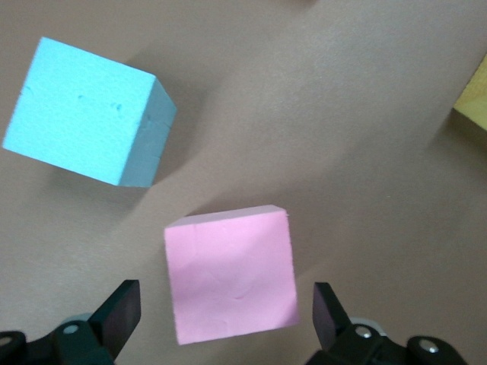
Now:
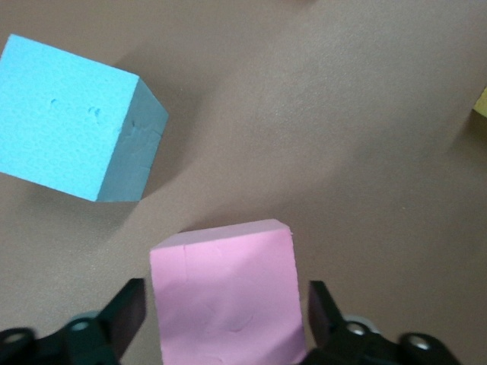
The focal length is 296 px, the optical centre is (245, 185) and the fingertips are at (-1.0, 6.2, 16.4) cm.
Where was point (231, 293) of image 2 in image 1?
[234, 266]
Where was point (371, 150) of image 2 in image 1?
[360, 144]
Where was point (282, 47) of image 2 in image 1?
[281, 48]
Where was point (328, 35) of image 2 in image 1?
[323, 37]
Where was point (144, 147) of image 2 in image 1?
[156, 138]
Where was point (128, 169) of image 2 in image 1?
[143, 158]
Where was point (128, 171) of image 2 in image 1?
[143, 160]
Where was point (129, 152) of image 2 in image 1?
[145, 143]
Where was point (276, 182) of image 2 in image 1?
[274, 172]
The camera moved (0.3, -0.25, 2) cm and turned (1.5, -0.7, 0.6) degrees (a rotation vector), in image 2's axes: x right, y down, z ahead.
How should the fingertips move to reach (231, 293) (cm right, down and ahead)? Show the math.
In image 1: (234, 266)
Lens distortion: small
With the camera's turn undone = (234, 266) rotated by (-1.5, 0.7, -0.6) degrees = (238, 274)
Parallax in y = 274 - 293 = -19 px
Pixels from centre = 274 - 185 = 89 px
Depth = (focal length * move down - pixels from centre * move ahead) / parallax = (296 * (-0.25) - 89 * 2) / (-19) = (-74 - 178) / (-19) = -252 / (-19) = 13.3 cm
Right of the camera = (x - centre x) * depth / focal length = (231 - 245) * 13.3 / 296 = -0.6 cm
Down from the camera = (y - centre y) * depth / focal length = (293 - 185) * 13.3 / 296 = 4.9 cm
From the fingertips = (right, down, depth) - fingertips = (-0.6, 4.9, 13.3) - (-1.0, 6.2, 16.4) = (0.4, -1.3, -3.1) cm
Between the fingers? maybe
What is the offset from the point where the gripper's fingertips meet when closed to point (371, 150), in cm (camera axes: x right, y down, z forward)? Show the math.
In image 1: (360, 144)
Lens distortion: small
With the camera's turn undone = (360, 144) rotated by (-1.5, 0.7, -0.6) degrees = (363, 150)
Parallax in x = 363 - 371 = -8 px, too small to triangulate
Depth by eye: about 19.6 cm
Right of the camera = (x - centre x) * depth / focal length = (371 - 245) * 19.6 / 296 = 8.3 cm
Down from the camera = (y - centre y) * depth / focal length = (150 - 185) * 19.6 / 296 = -2.3 cm
From the fingertips = (right, down, depth) - fingertips = (8.3, -2.3, 19.6) - (-1.0, 6.2, 16.4) = (9.3, -8.5, 3.2) cm
Between the fingers? no
